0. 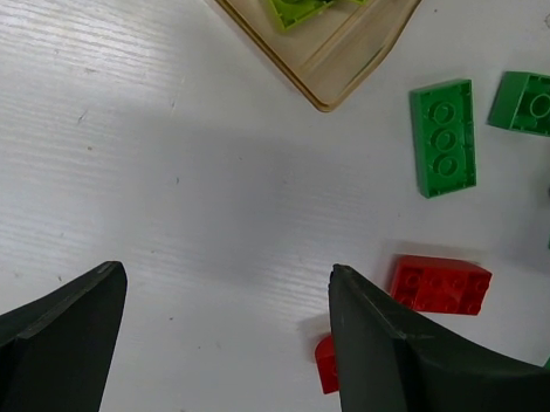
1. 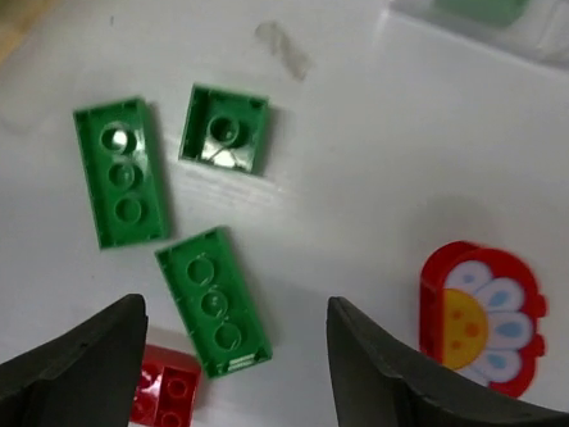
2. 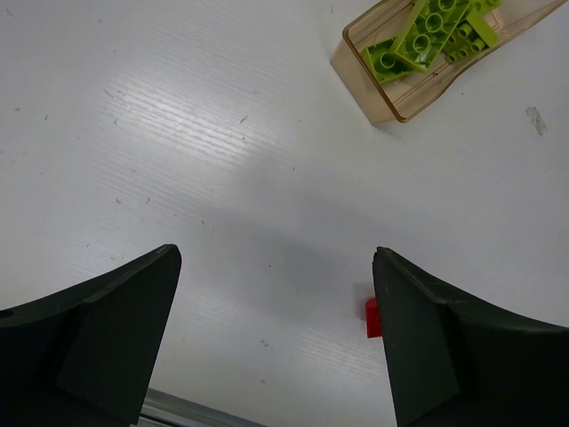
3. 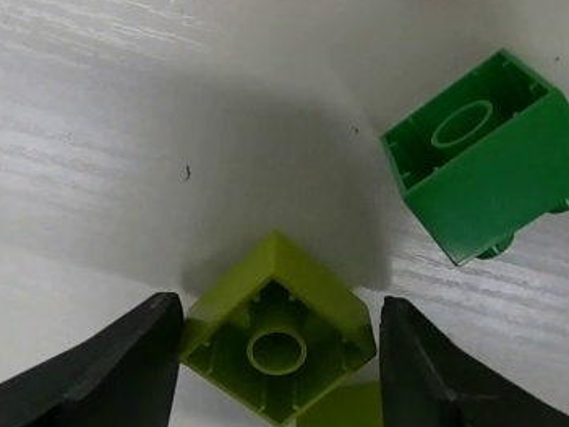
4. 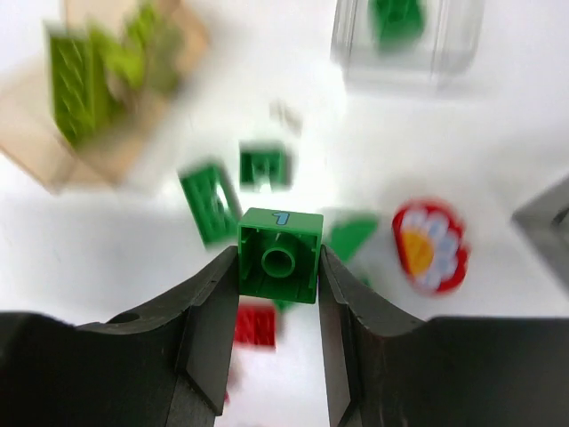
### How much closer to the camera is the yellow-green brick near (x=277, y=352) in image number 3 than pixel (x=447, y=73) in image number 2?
174mm

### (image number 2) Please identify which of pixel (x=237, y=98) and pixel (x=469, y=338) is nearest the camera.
Pixel (x=469, y=338)

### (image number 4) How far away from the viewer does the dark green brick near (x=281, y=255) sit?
146mm

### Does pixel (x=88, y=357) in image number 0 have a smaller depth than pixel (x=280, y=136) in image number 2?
Yep

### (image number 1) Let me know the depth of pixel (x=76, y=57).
231mm

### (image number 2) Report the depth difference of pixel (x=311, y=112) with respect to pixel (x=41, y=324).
240mm

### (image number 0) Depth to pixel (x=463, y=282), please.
299mm

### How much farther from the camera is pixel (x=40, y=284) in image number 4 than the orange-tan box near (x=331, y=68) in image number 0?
51mm

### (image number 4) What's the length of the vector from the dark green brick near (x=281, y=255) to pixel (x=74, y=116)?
212mm

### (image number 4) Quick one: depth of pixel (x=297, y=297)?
143mm

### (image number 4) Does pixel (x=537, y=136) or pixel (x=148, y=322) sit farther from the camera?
Pixel (x=537, y=136)

